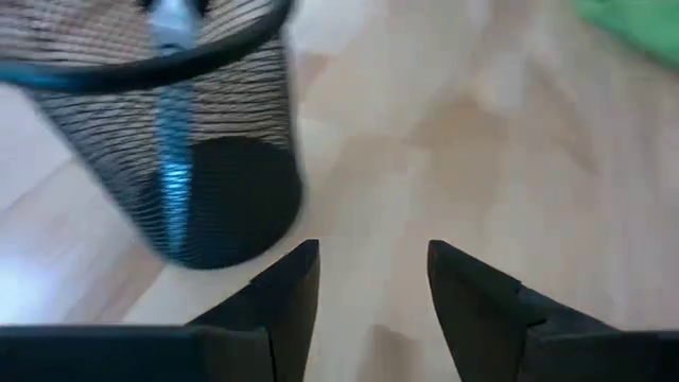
1. Please tell me the depth of the cloth seen at (634, 24) as seen from the camera. Give it in m.
approximately 0.260 m
2. Can you tell me which is farther away, the surface at (236, 84) or the surface at (518, 351)?
the surface at (236, 84)
3. How far is the surface at (647, 70) beyond the surface at (487, 236) as seen from the camera? Give it in m.
approximately 0.098 m
4. If you stretched a string from the surface at (236, 84) straight to the cloth seen at (634, 24), how long would it be? Give it in m.
approximately 0.316 m
5. Work out how far the surface at (554, 151) is from the camera's viewpoint. Give it in m.
approximately 0.205 m
6. Would you say the surface at (151, 136) is behind the surface at (57, 260), depth-wise, from the camera's view?
no
